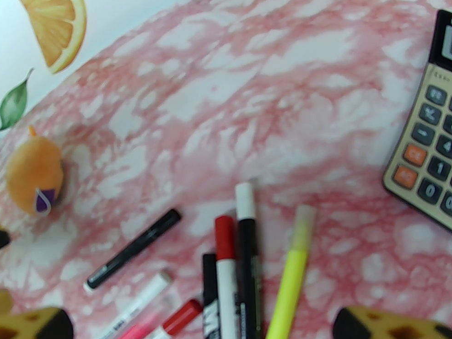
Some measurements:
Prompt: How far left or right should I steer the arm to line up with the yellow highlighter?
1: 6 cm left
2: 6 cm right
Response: 2

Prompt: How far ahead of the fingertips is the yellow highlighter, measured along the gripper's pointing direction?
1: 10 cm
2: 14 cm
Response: 1

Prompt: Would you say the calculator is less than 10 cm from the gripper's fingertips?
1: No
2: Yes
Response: 1

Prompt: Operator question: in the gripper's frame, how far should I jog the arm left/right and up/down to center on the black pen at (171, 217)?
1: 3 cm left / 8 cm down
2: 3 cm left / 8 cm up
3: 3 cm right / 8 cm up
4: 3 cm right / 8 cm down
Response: 1

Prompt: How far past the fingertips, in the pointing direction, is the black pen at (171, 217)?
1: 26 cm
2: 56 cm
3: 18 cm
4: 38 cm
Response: 3

